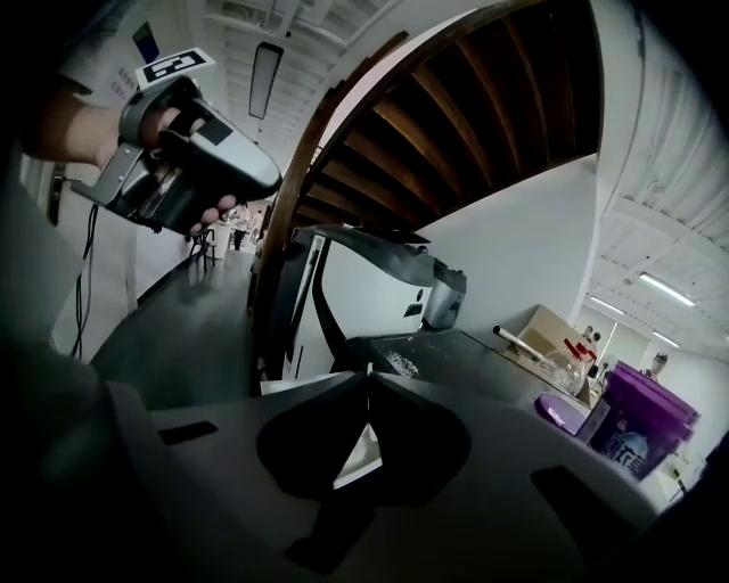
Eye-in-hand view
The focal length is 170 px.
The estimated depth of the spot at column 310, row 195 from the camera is 1.283 metres.
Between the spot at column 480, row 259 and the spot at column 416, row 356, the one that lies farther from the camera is the spot at column 480, row 259.
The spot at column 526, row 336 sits 0.877 metres from the camera.
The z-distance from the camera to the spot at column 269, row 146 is 2.373 metres.
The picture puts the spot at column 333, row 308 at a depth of 0.566 metres.
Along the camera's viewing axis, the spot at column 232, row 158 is 0.087 metres out.
